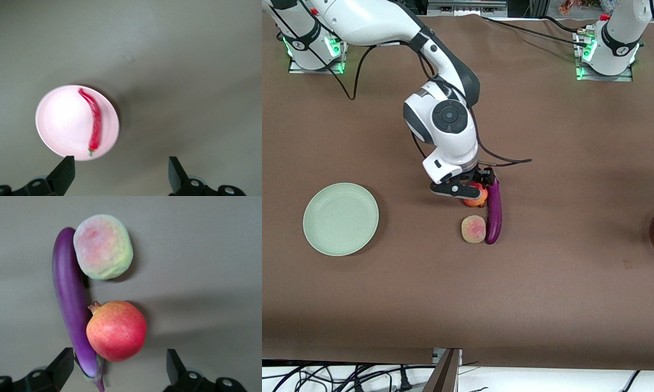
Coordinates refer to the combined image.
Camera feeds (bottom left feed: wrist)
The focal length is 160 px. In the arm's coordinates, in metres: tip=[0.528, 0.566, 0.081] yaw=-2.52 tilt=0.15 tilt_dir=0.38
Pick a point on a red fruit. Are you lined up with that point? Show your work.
Red fruit: at (116, 331)
Spot straight below the gripper: (124, 345)
Error right in the picture ~ -0.009 m
Error up in the picture ~ 0.016 m
Picture right, in the arm's axes = (cos(yaw), sin(yaw)) = (cos(-2.52), sin(-2.52)) = (-0.813, -0.582)
Picture up, in the arm's axes = (-sin(yaw), cos(yaw)) = (0.582, -0.813)
Move = error right * picture right + error up * picture up = -0.009 * (-0.813, -0.582) + 0.016 * (0.582, -0.813) = (0.017, -0.008) m
New position = tip + move = (0.528, 0.566) + (0.017, -0.008) = (0.545, 0.558) m
Distance to move = sqrt(0.017**2 + (-0.008)**2) = 0.019 m
Lined up (within 0.02 m)? 0.019 < 0.02, so yes
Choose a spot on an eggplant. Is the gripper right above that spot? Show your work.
Eggplant: at (70, 302)
Spot straight below the gripper: (124, 345)
Error right in the picture ~ -0.080 m
Error up in the picture ~ 0.046 m
Picture right, in the arm's axes = (cos(yaw), sin(yaw)) = (cos(-2.52), sin(-2.52)) = (-0.813, -0.582)
Picture up, in the arm's axes = (-sin(yaw), cos(yaw)) = (0.582, -0.813)
Move = error right * picture right + error up * picture up = -0.080 * (-0.813, -0.582) + 0.046 * (0.582, -0.813) = (0.092, 0.009) m
New position = tip + move = (0.528, 0.566) + (0.092, 0.009) = (0.620, 0.575) m
Distance to move = sqrt(0.092**2 + 0.009**2) = 0.092 m
Lined up (within 0.02 m)? 0.092 >= 0.02, so no
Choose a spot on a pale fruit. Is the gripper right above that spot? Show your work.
Pale fruit: at (103, 247)
Spot straight below the gripper: (124, 345)
Error right in the picture ~ -0.021 m
Error up in the picture ~ 0.110 m
Picture right, in the arm's axes = (cos(yaw), sin(yaw)) = (cos(-2.52), sin(-2.52)) = (-0.813, -0.582)
Picture up, in the arm's axes = (-sin(yaw), cos(yaw)) = (0.582, -0.813)
Move = error right * picture right + error up * picture up = -0.021 * (-0.813, -0.582) + 0.110 * (0.582, -0.813) = (0.081, -0.077) m
New position = tip + move = (0.528, 0.566) + (0.081, -0.077) = (0.609, 0.489) m
Distance to move = sqrt(0.081**2 + (-0.077)**2) = 0.112 m
Lined up (within 0.02 m)? 0.112 >= 0.02, so no
